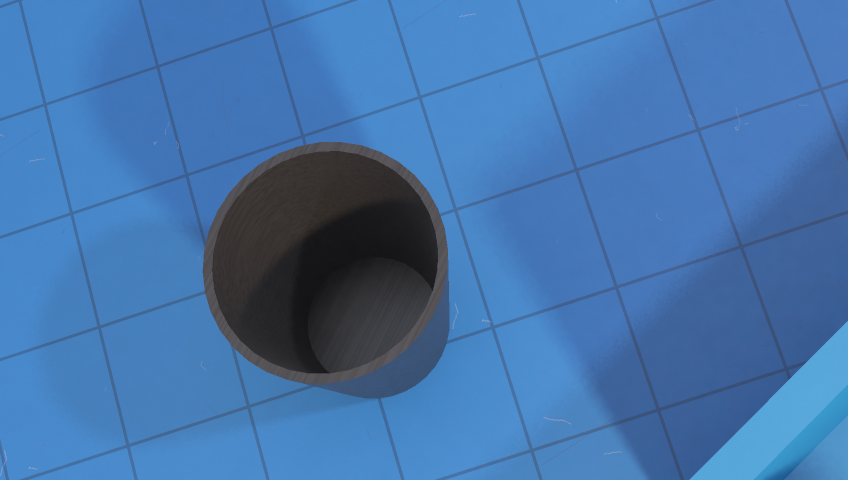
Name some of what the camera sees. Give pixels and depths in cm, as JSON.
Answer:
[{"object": "cup", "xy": [331, 270], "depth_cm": 60.4}]

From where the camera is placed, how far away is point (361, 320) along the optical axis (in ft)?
1.97

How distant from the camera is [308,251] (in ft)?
1.91

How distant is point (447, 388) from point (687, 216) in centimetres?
10.4

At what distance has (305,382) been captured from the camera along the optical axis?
0.51 meters

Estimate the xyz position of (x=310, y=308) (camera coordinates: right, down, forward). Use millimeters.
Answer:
(-40, 24, 604)

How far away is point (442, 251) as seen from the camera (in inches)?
20.18

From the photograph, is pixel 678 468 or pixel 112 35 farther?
pixel 112 35

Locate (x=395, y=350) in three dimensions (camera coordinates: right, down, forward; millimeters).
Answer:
(-8, 33, 506)

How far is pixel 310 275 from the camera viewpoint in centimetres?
59.5

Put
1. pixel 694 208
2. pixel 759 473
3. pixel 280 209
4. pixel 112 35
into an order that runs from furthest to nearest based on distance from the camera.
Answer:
1. pixel 112 35
2. pixel 694 208
3. pixel 280 209
4. pixel 759 473

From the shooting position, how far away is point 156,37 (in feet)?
2.12

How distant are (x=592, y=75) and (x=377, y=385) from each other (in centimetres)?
14.8

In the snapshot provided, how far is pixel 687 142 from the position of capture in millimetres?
604

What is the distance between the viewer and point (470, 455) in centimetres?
58.6

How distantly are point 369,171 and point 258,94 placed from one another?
11.3 centimetres

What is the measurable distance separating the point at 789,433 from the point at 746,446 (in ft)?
0.04

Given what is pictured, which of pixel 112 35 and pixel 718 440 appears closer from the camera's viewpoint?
pixel 718 440
